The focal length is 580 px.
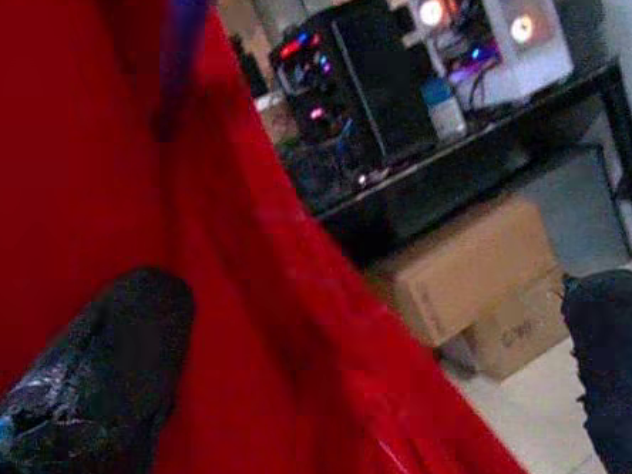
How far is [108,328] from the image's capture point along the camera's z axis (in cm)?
7.8

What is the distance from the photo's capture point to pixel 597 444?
8.6cm

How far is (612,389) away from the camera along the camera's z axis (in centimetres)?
7.9

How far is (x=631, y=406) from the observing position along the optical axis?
0.074 meters

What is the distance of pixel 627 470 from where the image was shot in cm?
7.6

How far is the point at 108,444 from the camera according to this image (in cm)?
6.7

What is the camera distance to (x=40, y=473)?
2.37 inches
